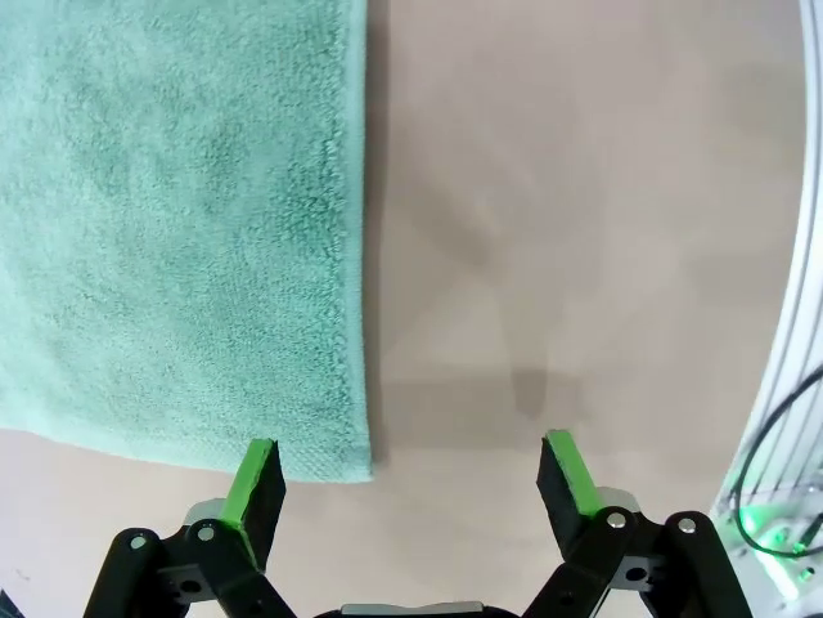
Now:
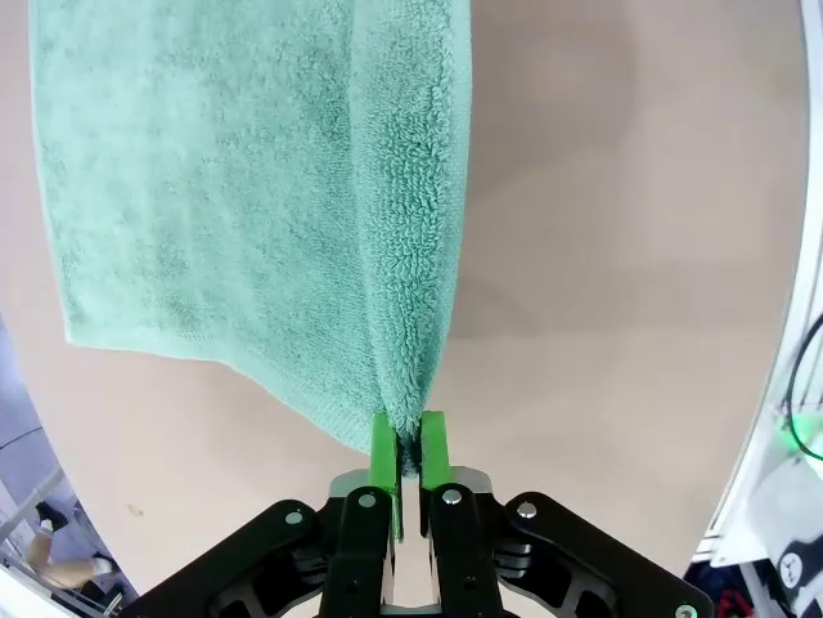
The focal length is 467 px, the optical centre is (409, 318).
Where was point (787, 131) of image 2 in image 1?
[774, 216]
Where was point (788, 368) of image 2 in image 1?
[743, 456]
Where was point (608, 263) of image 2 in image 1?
[477, 411]
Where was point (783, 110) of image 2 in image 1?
[772, 182]
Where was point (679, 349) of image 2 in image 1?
hidden
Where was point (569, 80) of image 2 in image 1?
[418, 142]
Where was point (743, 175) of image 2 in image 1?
[699, 285]
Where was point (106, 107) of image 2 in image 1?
out of view
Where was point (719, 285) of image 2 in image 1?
[644, 434]
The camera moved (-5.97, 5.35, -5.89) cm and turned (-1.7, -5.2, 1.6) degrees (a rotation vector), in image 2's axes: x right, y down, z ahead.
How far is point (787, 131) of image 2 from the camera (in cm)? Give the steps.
In image 1: (774, 216)
Lens distortion: too large to triangulate
Estimated depth ≈ 16.8 cm
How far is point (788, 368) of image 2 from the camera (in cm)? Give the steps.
In image 1: (743, 456)
Lens distortion: too large to triangulate
Estimated depth ≈ 35.2 cm
